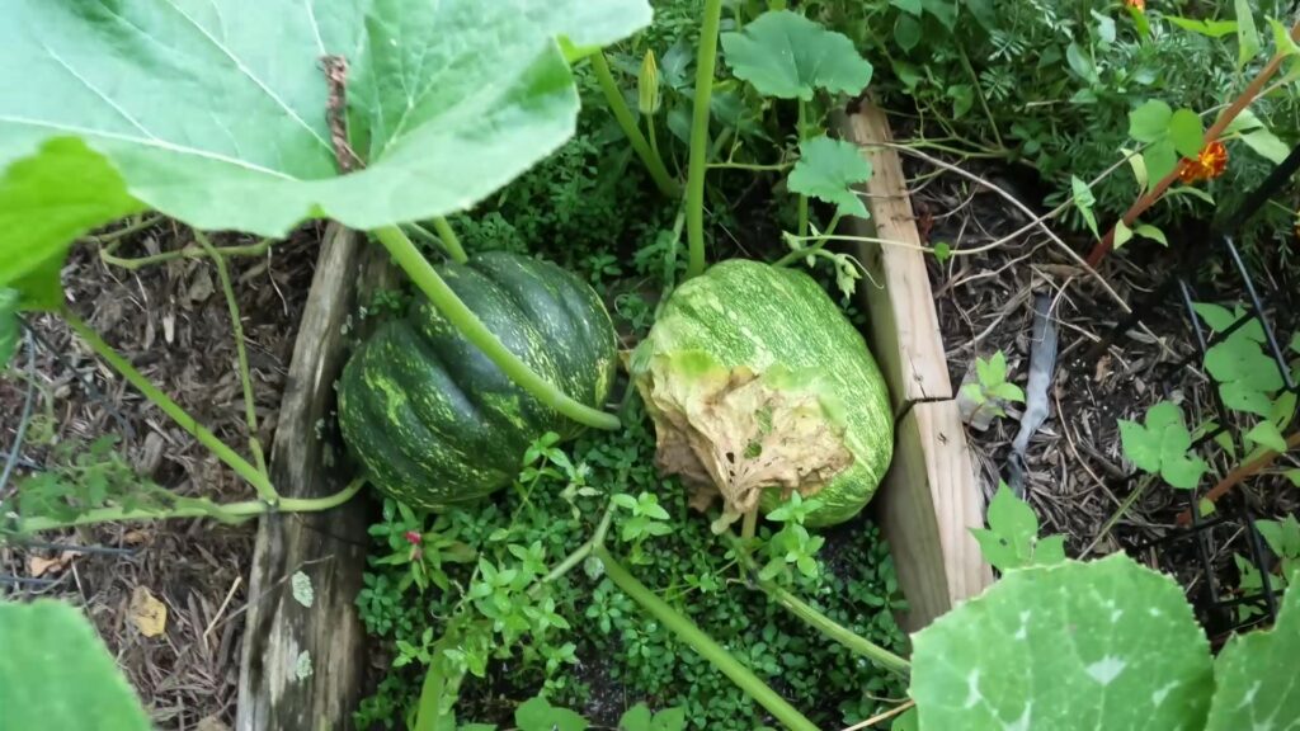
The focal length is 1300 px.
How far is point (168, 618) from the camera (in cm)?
106.6
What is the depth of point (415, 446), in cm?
104.4
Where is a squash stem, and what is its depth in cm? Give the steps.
Location: (196, 512)
Edge pixels: (18, 524), (359, 490)
Apparent size = √((359 - 18)² + (524 - 490)²) = 343 px
True size ≈ 25.8 cm
Distance = focal length · true size / apparent size = 1300 · 25.8 / 343 = 97.8 cm
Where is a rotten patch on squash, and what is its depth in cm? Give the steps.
Location: (739, 430)
Edge pixels: (643, 397), (846, 467)
Apparent size = √((846 - 643)² + (467 - 397)²) = 215 px
True size ≈ 16.8 cm
Distance = focal length · true size / apparent size = 1300 · 16.8 / 215 = 101.6 cm
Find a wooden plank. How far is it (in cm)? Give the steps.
Location: (918, 399)
Edge pixels: (867, 105), (945, 609)
Apparent size = √((945 - 867)² + (609 - 105)²) = 510 px
True size ≈ 42.7 cm
Distance = focal length · true size / apparent size = 1300 · 42.7 / 510 = 108.8 cm
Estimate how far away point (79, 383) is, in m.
1.12
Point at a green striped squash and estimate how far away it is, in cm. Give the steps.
Location: (461, 390)
Edge pixels: (362, 463), (593, 292)
Apparent size = √((593 - 362)² + (463 - 292)²) = 287 px
True size ≈ 23.5 cm
Distance = focal length · true size / apparent size = 1300 · 23.5 / 287 = 106.4 cm
